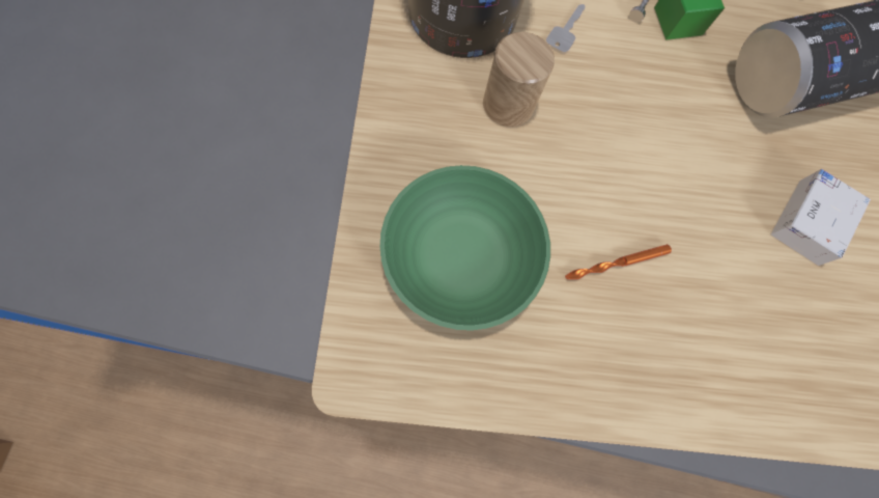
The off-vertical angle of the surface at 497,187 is 30 deg.
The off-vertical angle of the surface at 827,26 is 78 deg.
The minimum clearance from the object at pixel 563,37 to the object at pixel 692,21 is 6 centimeters.
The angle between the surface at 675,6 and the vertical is 0 deg.
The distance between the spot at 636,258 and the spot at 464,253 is 12 centimeters.
